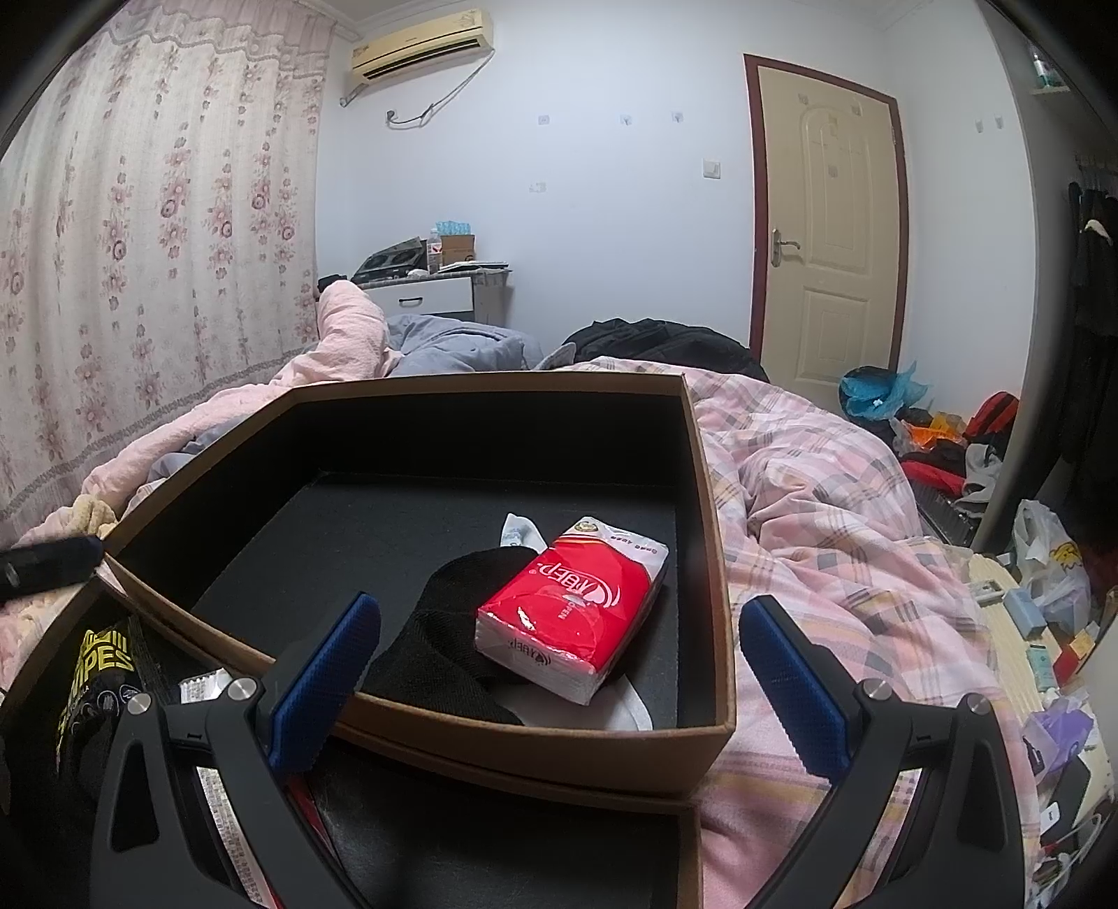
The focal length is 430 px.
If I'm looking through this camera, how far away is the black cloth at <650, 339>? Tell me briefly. The camera is 41 inches from the black cloth at <650, 339>.
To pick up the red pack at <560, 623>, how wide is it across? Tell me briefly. About 2 inches.
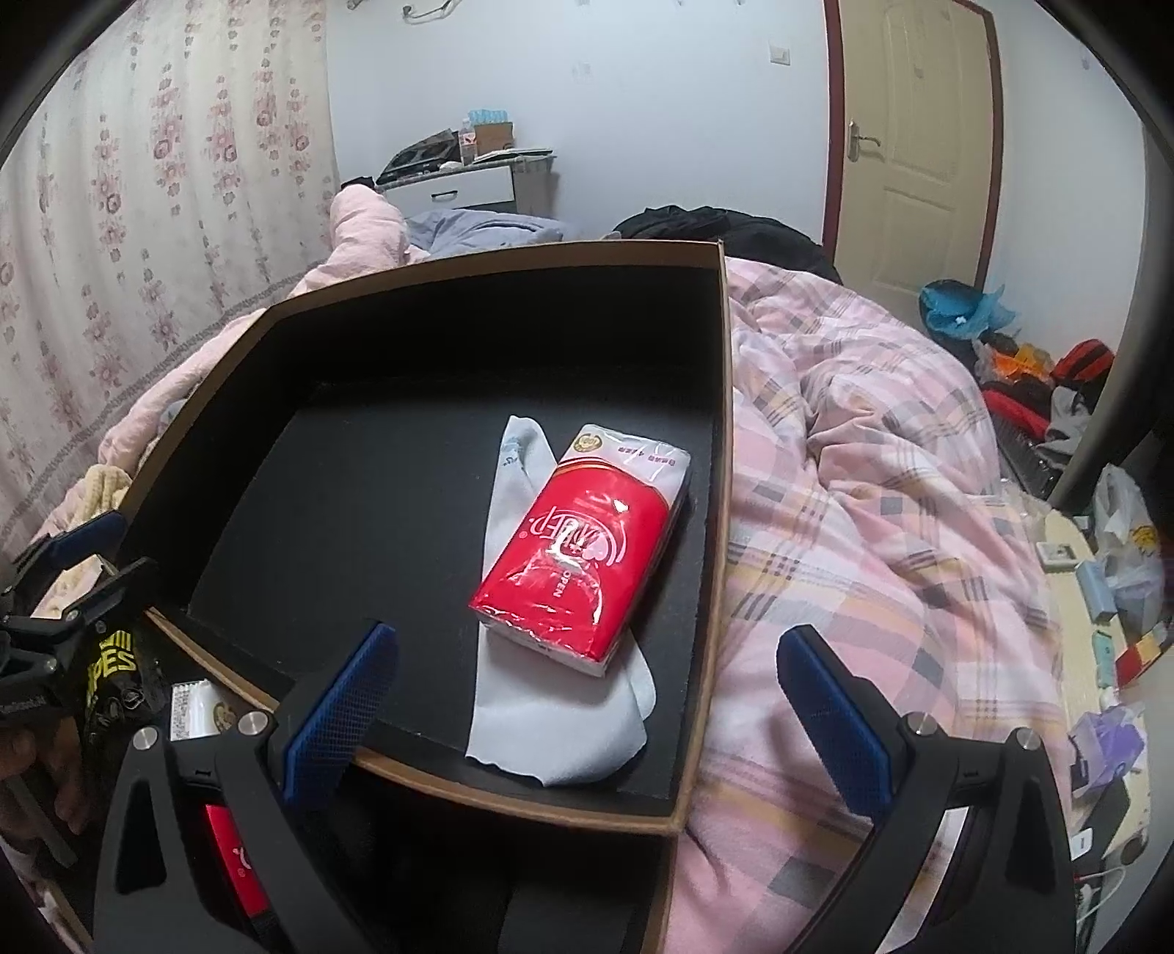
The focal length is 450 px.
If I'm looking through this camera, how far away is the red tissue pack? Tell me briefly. The camera is 6 inches from the red tissue pack.
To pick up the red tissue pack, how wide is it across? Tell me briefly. About 2 inches.
